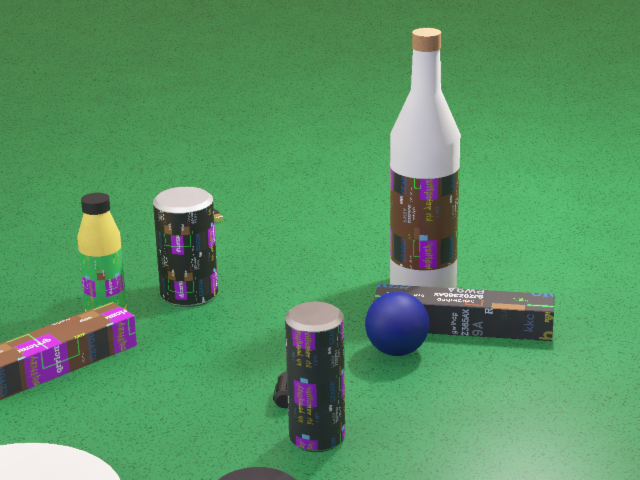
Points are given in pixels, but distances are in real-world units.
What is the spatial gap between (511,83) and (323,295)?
2.588ft

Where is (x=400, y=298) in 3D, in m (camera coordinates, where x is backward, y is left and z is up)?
(-1.399, -0.082, -0.060)

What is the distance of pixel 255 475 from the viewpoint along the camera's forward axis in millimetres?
1176

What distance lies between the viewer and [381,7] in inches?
103.44

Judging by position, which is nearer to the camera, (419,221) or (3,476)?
(3,476)

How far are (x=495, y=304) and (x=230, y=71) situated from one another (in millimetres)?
973

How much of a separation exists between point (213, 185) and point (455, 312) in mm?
514

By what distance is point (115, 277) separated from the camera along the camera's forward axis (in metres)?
1.48

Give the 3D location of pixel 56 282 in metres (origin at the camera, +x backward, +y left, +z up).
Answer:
(-1.594, 0.307, -0.050)

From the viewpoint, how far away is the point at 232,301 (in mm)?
1543

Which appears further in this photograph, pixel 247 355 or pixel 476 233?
pixel 476 233

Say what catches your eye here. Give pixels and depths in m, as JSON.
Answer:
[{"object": "bottle", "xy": [424, 176], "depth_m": 1.467}]

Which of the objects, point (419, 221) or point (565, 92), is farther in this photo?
point (565, 92)

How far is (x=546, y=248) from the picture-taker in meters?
1.65

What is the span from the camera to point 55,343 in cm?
138.8

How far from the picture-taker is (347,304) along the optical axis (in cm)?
153.1

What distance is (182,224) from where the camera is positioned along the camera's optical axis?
1.48 metres

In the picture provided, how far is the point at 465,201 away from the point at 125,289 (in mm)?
475
